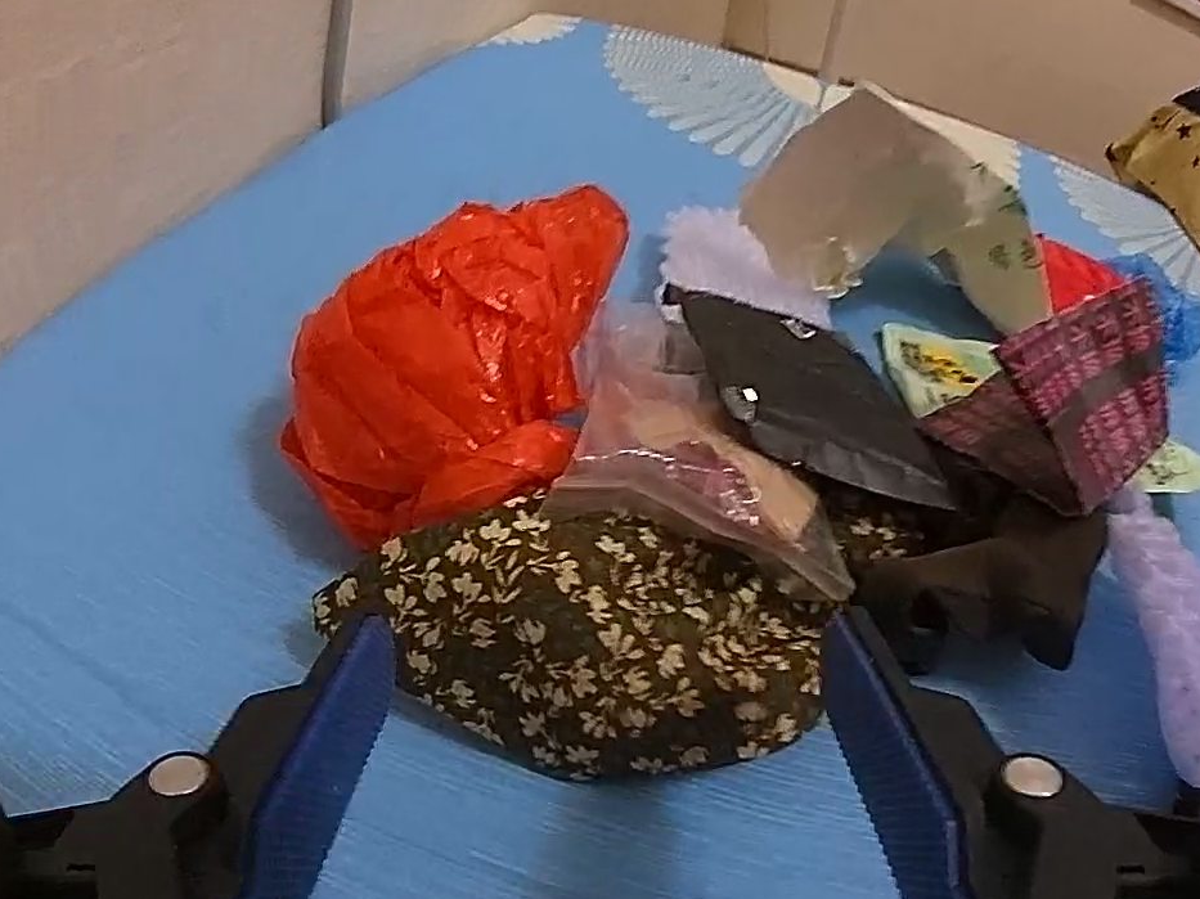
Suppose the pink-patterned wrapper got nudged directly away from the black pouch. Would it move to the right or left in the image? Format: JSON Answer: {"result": "right"}
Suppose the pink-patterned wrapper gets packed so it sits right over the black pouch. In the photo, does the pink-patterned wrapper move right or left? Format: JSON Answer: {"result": "left"}
